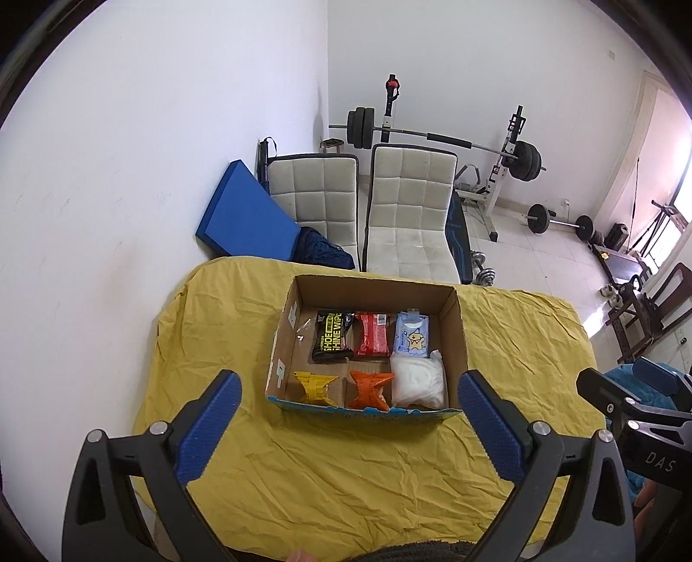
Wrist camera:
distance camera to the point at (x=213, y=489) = 0.34 m.
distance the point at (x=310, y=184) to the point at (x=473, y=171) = 1.70 m.
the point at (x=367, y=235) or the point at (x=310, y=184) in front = The point at (x=310, y=184).
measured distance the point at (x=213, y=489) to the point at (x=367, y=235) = 1.19 m.
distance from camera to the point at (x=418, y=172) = 1.11 m.
